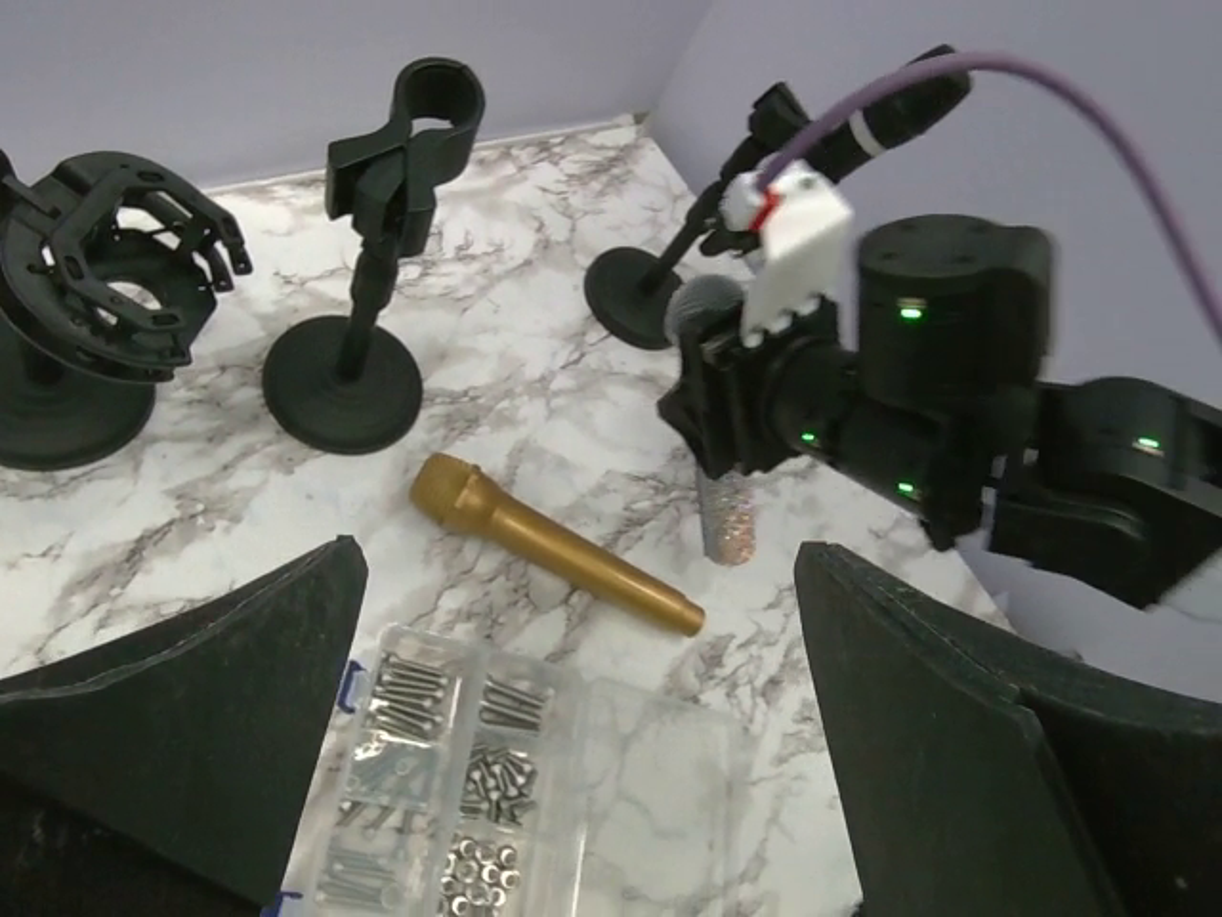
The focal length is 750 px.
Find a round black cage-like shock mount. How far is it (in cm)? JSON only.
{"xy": [86, 352], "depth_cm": 33.2}
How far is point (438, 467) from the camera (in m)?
0.502
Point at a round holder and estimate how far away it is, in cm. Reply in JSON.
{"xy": [363, 415], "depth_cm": 52.3}
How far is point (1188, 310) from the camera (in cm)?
59.1
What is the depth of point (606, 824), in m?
0.489
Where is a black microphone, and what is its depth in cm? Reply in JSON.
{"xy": [898, 119], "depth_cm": 49.4}
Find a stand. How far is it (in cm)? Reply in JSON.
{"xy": [340, 381], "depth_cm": 52.2}
